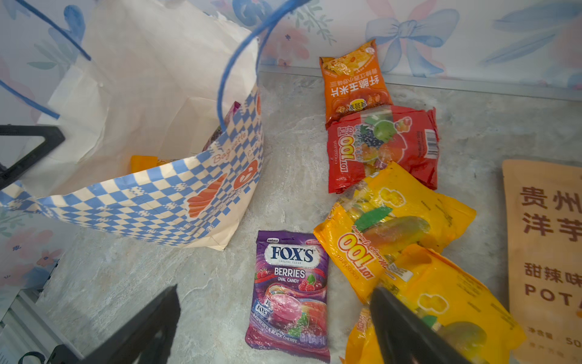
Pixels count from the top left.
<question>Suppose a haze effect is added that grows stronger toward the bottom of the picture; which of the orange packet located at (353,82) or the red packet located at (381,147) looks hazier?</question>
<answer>the red packet</answer>
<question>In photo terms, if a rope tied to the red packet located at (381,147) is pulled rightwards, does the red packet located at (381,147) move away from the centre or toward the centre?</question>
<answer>away from the centre</answer>
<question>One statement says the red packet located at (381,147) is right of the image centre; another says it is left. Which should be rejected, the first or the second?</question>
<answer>the second</answer>
